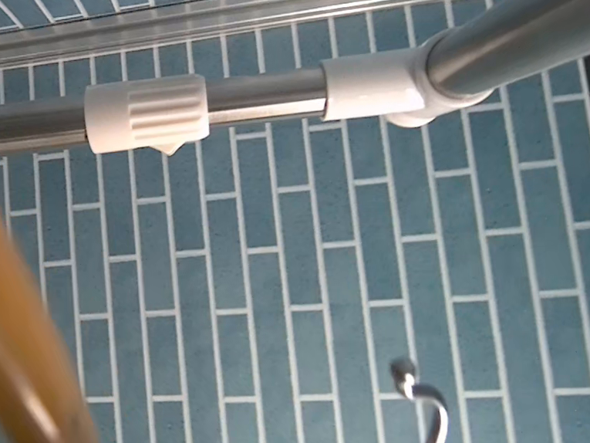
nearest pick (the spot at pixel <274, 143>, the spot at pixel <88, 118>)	The spot at pixel <88, 118>
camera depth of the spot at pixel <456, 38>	19.4 cm
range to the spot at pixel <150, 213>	59.1 cm
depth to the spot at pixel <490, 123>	65.0 cm
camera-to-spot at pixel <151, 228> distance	59.1 cm
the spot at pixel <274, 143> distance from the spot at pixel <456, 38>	42.8 cm
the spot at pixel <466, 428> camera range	64.2 cm
